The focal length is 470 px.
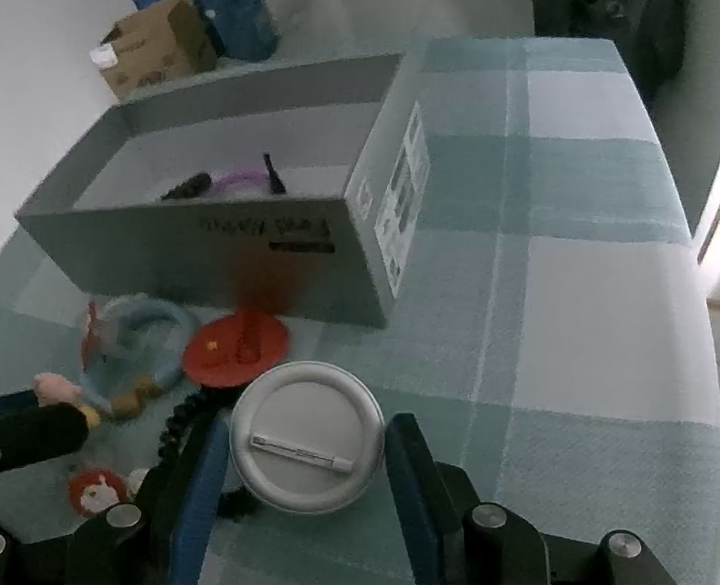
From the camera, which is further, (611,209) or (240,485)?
(611,209)

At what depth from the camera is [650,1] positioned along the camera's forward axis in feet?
1.047

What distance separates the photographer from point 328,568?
12.3cm

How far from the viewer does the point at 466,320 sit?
16.7 centimetres

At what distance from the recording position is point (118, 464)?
0.519ft

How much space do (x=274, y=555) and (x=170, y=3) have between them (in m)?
1.268

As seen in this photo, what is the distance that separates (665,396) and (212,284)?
17.2cm

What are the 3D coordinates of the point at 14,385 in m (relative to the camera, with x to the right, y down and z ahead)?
(-0.185, 0.050, 0.199)

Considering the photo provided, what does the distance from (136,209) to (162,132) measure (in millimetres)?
118

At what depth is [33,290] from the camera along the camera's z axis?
0.800 ft

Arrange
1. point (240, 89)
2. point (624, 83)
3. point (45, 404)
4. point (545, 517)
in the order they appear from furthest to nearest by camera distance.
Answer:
point (624, 83) → point (240, 89) → point (45, 404) → point (545, 517)

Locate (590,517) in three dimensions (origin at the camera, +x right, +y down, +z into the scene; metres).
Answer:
(0.069, 0.064, 0.114)

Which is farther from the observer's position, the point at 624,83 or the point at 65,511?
the point at 624,83

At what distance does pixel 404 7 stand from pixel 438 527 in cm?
171.6

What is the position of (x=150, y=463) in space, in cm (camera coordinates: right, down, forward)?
(-7.8, 6.5, 15.7)

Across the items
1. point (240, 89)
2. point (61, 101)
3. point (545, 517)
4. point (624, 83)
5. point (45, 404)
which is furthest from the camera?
point (61, 101)

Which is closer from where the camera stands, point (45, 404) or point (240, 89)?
point (45, 404)

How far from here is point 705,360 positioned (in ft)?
0.426

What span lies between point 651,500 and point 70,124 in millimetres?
1319

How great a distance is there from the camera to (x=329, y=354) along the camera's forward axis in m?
0.171

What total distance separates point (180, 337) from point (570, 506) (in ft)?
0.540

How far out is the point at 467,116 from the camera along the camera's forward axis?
0.801ft

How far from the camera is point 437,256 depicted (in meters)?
0.188
